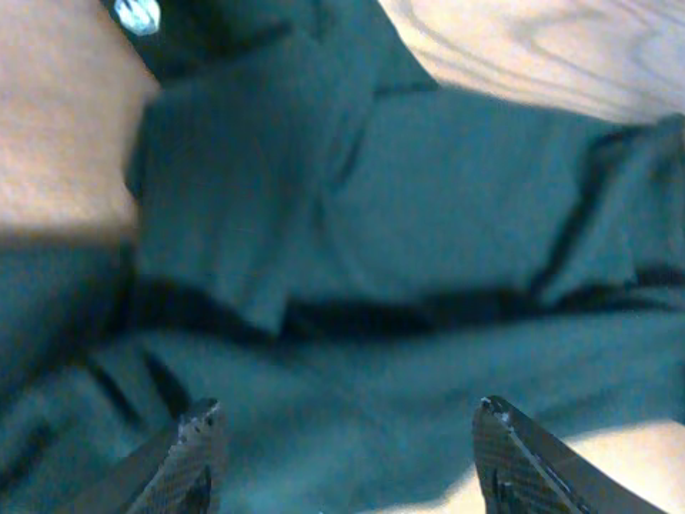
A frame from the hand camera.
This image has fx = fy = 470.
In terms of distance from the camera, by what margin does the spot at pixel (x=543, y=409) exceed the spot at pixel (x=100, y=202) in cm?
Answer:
7.4 cm.
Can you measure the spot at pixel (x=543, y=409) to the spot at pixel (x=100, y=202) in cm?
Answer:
28.7 cm.
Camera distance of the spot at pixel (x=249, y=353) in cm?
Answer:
20.0 cm.
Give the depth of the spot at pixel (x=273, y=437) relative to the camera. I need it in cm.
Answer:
19.3 cm.
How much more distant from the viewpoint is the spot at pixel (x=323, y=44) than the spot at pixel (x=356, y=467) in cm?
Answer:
3.6 cm.
